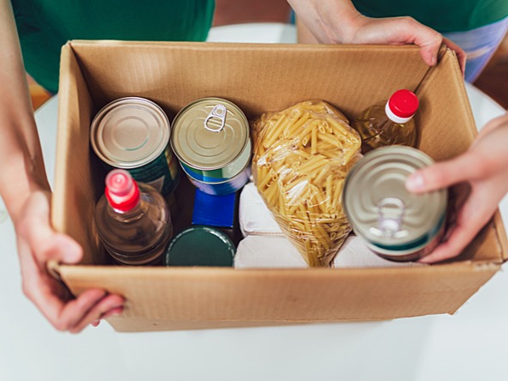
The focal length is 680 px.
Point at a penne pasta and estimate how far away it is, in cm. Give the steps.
Pixel: (305, 174)
Endpoints: (299, 104), (317, 265)
Span in pixels = sqrt((317 - 299)**2 + (265 - 104)**2) = 162 px
Actual span ~ 17.1 cm
Distance from the camera = focal length * actual span / span in pixels = 680 * 17.1 / 162 = 71.8 cm
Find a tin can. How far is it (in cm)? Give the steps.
Pixel: (394, 205)
Endpoints: (369, 153), (419, 258)
Span in pixels = sqrt((419 - 369)**2 + (258 - 153)**2) = 116 px
Actual span ~ 10.2 cm
Distance from the camera = focal length * actual span / span in pixels = 680 * 10.2 / 116 = 59.8 cm
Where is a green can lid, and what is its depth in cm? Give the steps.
Pixel: (209, 134)
Endpoints: (172, 145), (248, 122)
Span in pixels = sqrt((248 - 172)**2 + (145 - 122)**2) = 79 px
Actual span ~ 8.5 cm
Distance from the camera = focal length * actual span / span in pixels = 680 * 8.5 / 79 = 73.2 cm
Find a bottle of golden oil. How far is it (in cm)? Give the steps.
Pixel: (389, 122)
Endpoints: (361, 140), (418, 102)
Span in pixels = sqrt((418 - 361)**2 + (140 - 102)**2) = 69 px
Actual span ~ 7.5 cm
Distance from the camera = focal length * actual span / span in pixels = 680 * 7.5 / 69 = 73.9 cm
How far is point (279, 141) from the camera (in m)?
0.733
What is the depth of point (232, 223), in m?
0.760
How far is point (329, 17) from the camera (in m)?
0.771
